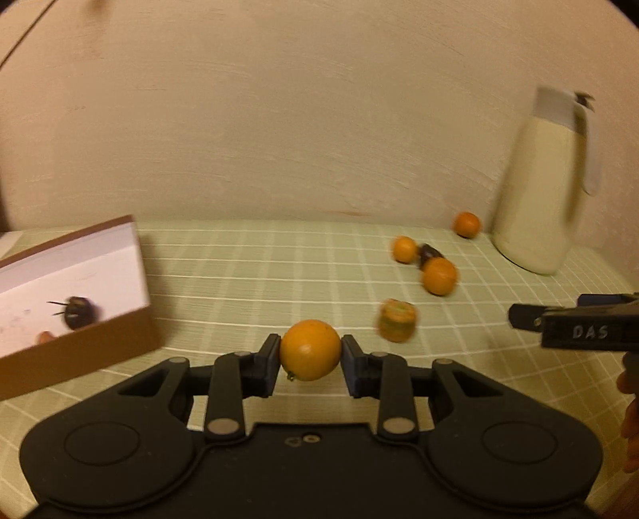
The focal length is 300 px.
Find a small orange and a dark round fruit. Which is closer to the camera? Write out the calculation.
Small orange: pixel (311, 346), depth ≈ 13.5 cm
Dark round fruit: pixel (427, 251), depth ≈ 32.7 cm
Depths: 13.5 < 32.7
Answer: small orange
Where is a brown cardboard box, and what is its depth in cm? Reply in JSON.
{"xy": [96, 264], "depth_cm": 31.3}
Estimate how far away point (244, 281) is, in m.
0.306
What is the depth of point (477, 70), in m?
0.317
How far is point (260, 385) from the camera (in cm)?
10.2
